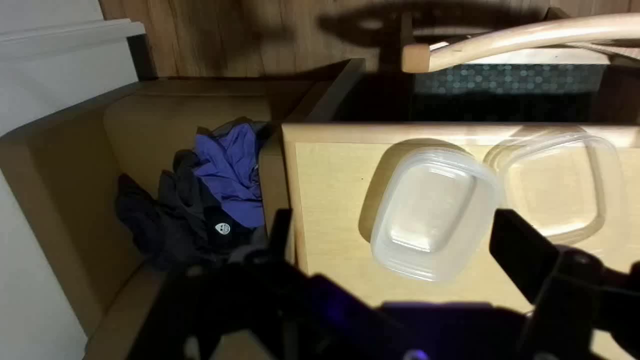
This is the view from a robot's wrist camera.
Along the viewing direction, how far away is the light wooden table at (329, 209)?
around 66.3 cm

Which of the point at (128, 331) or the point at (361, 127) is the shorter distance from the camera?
the point at (361, 127)

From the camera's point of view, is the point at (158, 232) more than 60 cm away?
yes

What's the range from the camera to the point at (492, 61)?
around 78.8 cm

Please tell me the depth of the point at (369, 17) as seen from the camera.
around 120.2 cm

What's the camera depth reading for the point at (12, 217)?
around 88.0 cm

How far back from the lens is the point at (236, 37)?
around 130.9 cm

